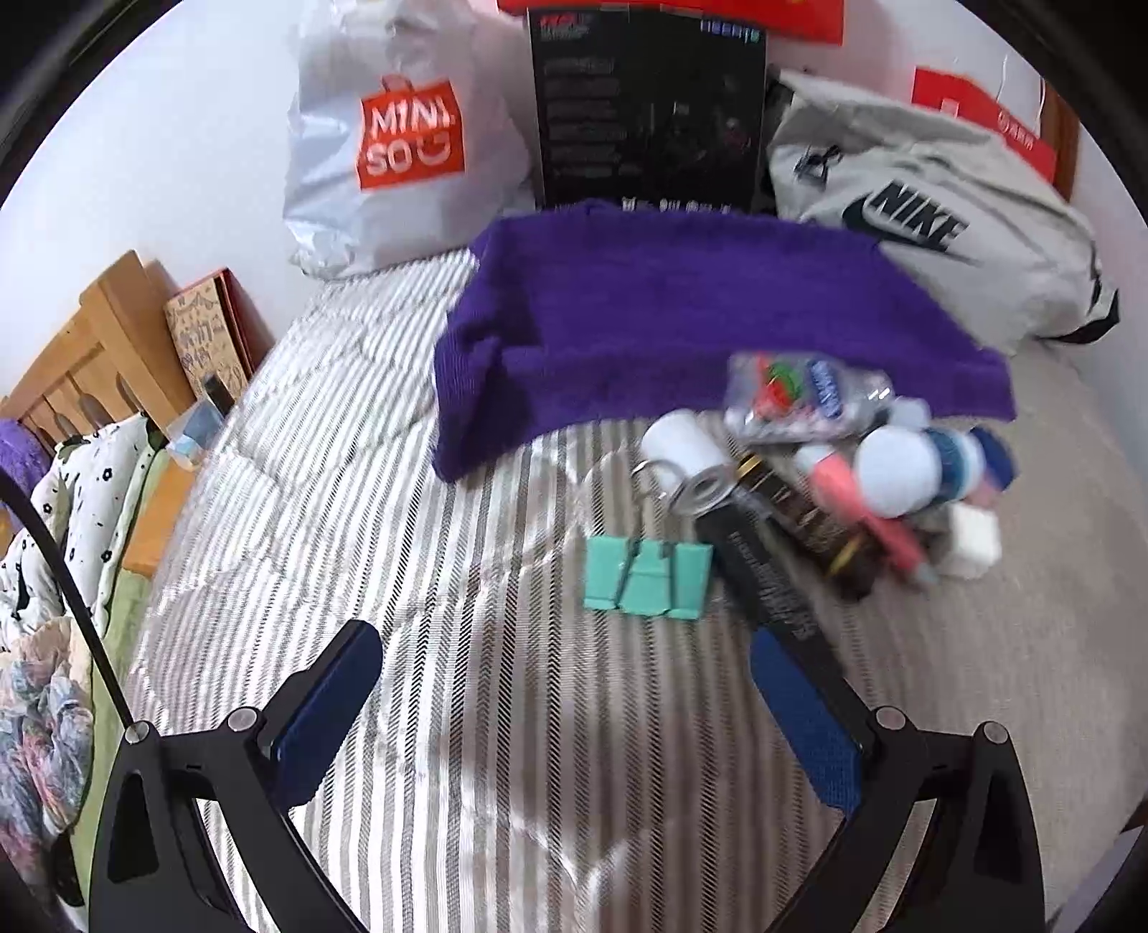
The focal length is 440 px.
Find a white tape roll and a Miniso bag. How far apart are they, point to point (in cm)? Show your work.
White tape roll: at (691, 468), depth ≈ 15.6 cm
Miniso bag: at (408, 153), depth ≈ 23.9 cm
Difference across the image ≈ 29.6 cm
Depth difference = 23.9 − 15.6 = 8.3 cm
Total distance = √(difference across the image² + depth difference²) = √(29.6² + 8.3²) = 30.7 cm
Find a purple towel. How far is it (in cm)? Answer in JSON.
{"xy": [587, 312], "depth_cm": 25.5}
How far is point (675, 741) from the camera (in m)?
0.120
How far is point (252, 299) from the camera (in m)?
0.494
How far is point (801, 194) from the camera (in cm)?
30.7
